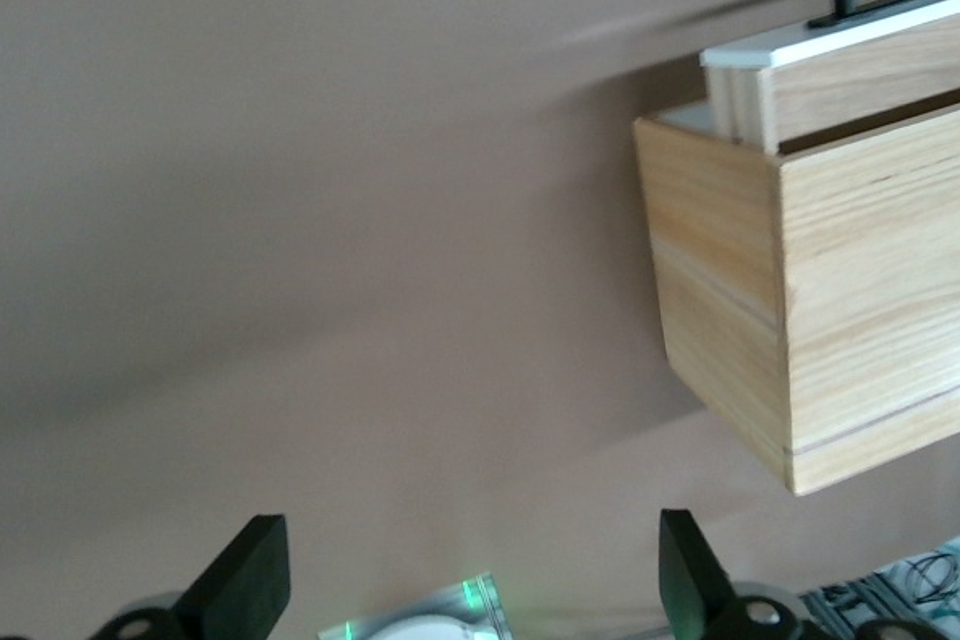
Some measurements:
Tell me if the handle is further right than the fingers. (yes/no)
yes
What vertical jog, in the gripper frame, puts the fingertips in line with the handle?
up 8.1 inches
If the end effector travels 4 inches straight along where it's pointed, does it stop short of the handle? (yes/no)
yes
